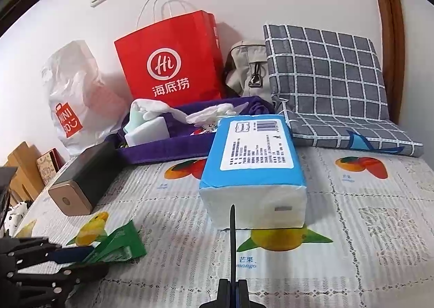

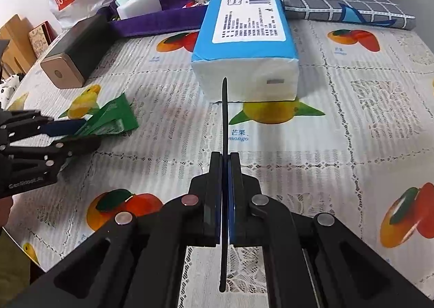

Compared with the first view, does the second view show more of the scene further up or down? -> down
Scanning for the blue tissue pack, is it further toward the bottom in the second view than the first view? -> no
